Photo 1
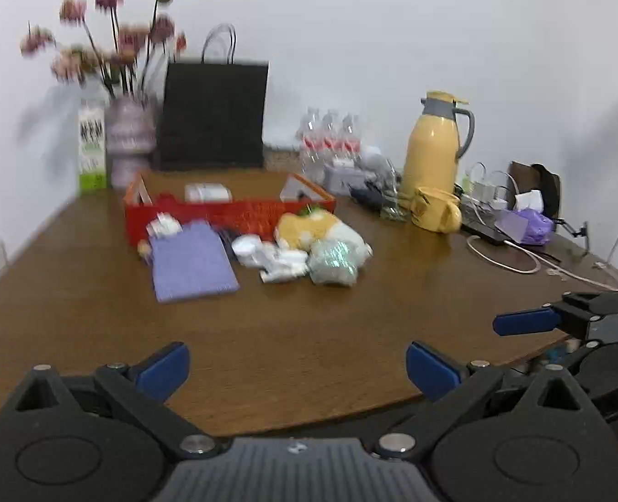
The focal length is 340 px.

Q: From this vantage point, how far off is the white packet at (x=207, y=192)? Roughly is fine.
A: 63 centimetres
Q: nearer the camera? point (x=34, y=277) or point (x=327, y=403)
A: point (x=327, y=403)
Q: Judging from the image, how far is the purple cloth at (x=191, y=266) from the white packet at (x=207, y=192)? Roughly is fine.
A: 27 centimetres
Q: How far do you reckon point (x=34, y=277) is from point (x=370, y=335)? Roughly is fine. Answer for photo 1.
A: 44 centimetres
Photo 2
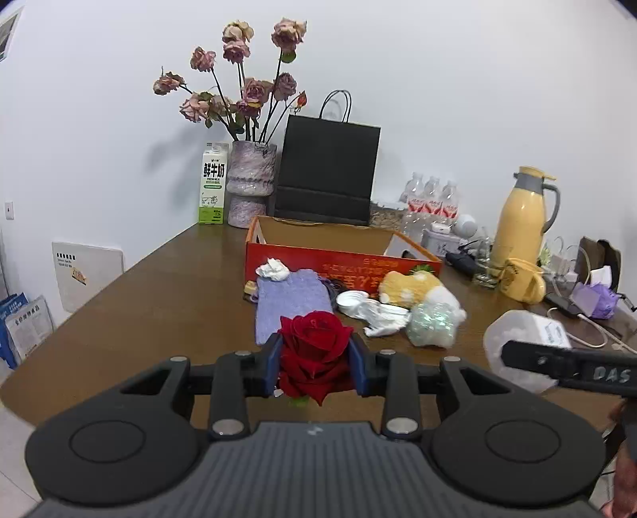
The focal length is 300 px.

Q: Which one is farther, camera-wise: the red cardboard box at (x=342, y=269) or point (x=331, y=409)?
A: the red cardboard box at (x=342, y=269)
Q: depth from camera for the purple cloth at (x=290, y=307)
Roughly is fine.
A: 37 centimetres
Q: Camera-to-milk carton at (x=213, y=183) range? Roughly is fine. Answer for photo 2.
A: 78 centimetres
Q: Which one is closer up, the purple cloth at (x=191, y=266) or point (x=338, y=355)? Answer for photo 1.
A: point (x=338, y=355)
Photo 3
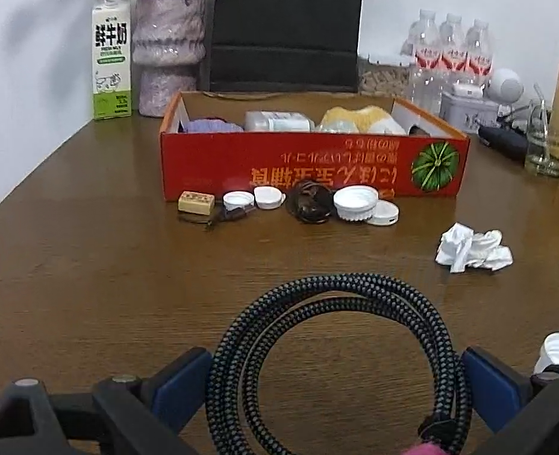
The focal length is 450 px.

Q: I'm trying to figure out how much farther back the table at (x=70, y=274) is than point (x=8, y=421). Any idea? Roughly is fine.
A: 25 centimetres
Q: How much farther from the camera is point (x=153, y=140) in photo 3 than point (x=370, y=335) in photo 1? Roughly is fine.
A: 29 centimetres
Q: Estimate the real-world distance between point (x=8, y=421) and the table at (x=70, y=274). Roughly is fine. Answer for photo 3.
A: 27 centimetres
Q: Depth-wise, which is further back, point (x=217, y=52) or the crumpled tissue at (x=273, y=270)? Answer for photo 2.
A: point (x=217, y=52)
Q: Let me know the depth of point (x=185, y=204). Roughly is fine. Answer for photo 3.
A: 41 centimetres
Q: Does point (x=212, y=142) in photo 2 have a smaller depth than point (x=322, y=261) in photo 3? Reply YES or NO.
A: NO
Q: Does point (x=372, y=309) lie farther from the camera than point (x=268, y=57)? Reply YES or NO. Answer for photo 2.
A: NO
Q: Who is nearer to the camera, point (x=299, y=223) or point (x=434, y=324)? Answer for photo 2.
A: point (x=434, y=324)
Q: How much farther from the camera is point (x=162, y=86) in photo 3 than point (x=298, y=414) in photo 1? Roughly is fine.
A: 51 centimetres
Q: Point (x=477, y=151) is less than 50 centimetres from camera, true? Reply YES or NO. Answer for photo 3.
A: NO
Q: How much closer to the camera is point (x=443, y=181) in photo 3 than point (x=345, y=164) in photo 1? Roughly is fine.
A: 44 centimetres
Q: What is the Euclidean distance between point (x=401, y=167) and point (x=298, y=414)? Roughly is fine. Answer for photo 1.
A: 99 centimetres
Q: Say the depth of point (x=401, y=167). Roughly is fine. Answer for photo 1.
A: 109 centimetres
